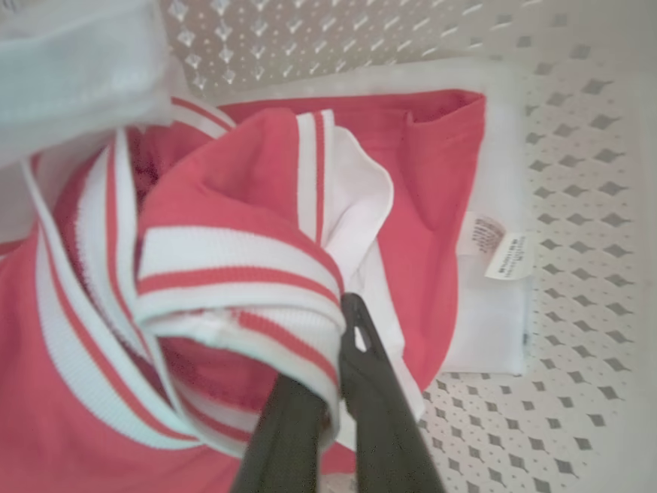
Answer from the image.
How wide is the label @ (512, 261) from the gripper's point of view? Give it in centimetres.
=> 2.0 cm
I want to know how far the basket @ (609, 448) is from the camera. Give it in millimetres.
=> 156 mm
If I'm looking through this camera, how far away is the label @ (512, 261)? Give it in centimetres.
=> 18.6 cm
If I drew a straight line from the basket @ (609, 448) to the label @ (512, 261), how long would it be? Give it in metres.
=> 0.092 m
